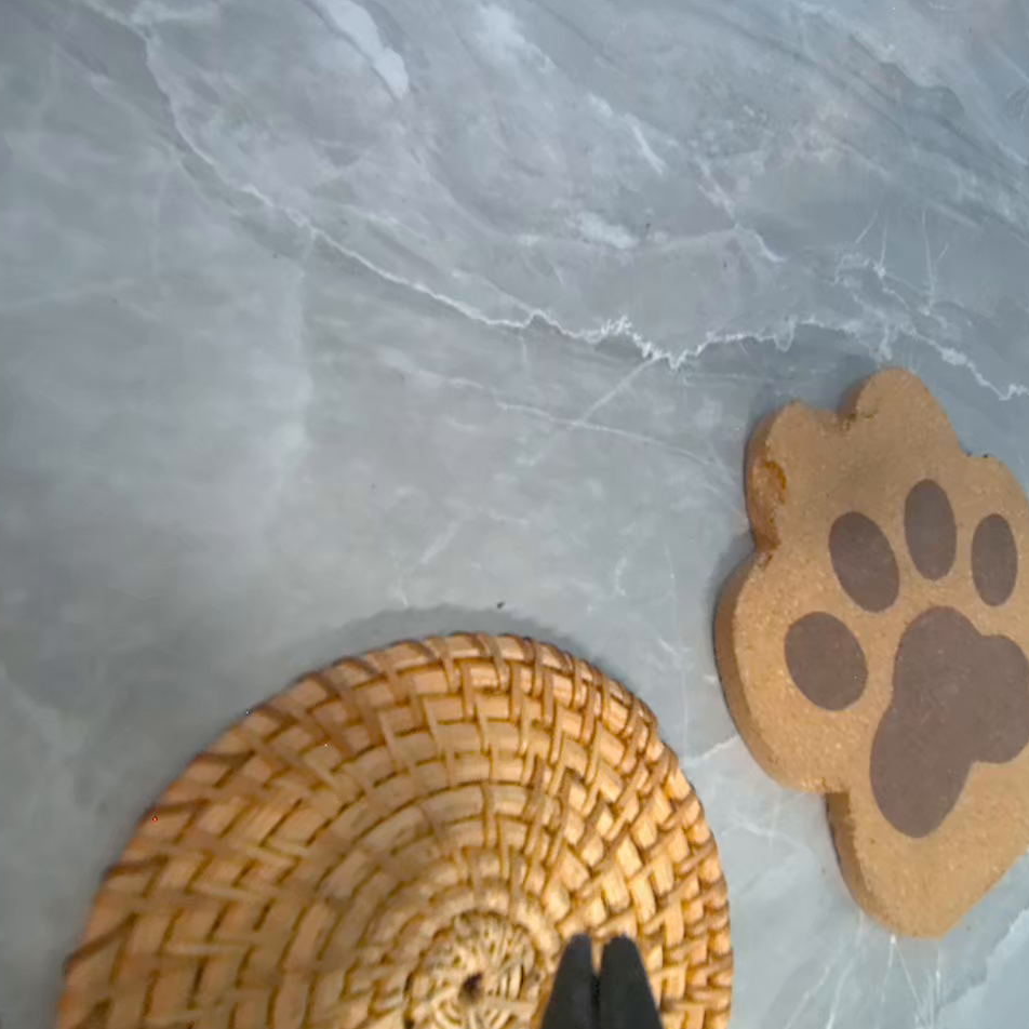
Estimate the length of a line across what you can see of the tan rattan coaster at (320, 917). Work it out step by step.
True span ~ 10.5 cm
Edge pixels: (84, 930), (729, 930)
Span in the image = 729 - 84 = 645 px
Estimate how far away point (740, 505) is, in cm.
16.6
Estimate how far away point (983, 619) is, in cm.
19.1
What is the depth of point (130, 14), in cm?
12.0
